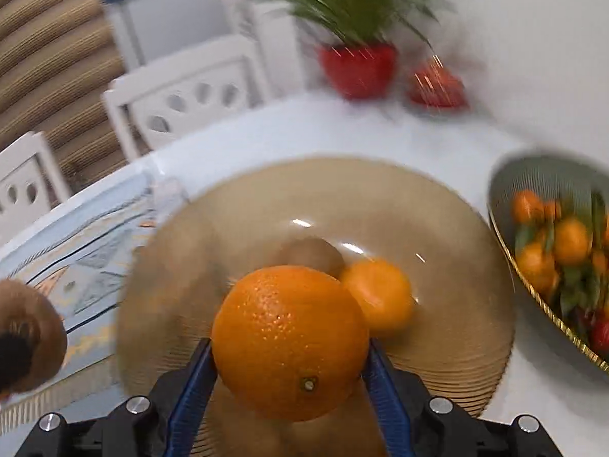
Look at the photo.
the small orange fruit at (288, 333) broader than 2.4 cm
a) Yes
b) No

a

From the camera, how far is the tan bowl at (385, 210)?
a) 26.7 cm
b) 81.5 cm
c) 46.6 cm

a

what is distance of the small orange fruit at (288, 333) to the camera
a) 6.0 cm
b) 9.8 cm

b

